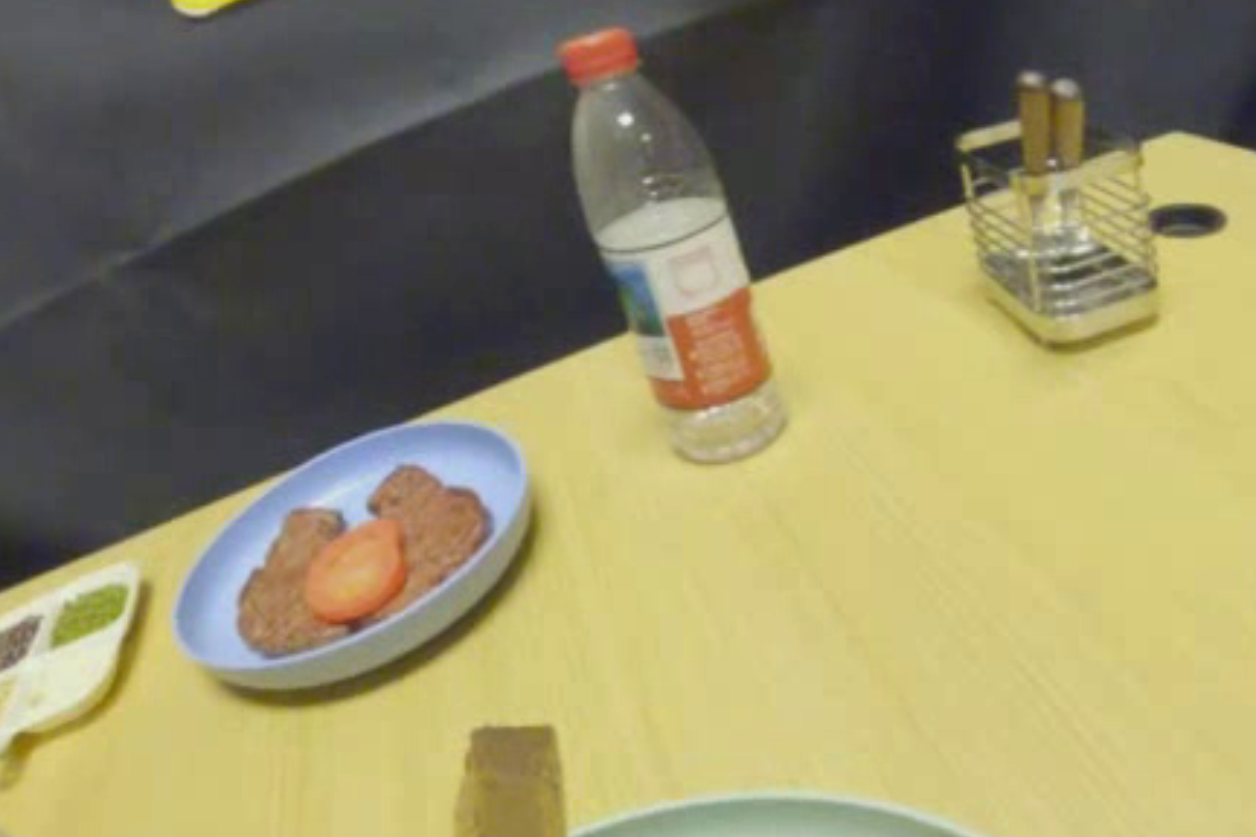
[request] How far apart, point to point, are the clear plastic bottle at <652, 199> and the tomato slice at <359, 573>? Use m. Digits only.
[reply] 0.241
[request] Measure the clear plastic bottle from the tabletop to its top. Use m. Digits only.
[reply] 0.228
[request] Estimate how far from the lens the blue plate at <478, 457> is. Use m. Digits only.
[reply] 0.516
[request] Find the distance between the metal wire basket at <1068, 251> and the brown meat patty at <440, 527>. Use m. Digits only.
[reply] 0.369
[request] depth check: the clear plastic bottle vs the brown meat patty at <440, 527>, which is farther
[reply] brown meat patty
